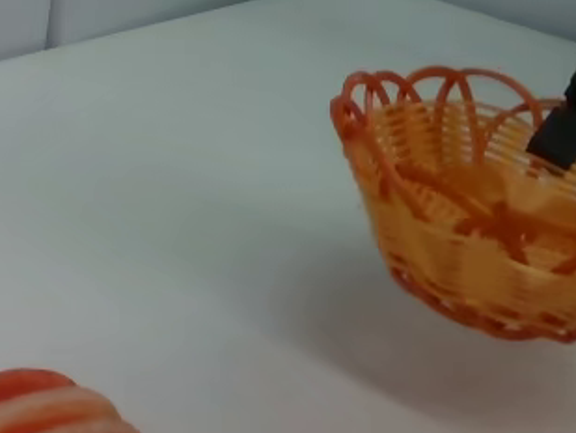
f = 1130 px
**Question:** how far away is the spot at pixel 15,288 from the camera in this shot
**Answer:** about 40.2 centimetres

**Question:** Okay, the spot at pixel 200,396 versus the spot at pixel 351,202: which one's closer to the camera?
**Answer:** the spot at pixel 200,396

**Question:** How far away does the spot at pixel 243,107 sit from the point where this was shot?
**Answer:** about 61.0 centimetres

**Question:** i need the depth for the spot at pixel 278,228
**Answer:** about 48.6 centimetres

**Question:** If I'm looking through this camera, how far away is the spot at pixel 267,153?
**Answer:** about 55.7 centimetres

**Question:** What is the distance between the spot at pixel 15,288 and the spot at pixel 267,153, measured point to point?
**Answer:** about 18.6 centimetres

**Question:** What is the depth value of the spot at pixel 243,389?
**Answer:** about 37.6 centimetres

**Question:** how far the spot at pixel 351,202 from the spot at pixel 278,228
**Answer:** about 5.2 centimetres

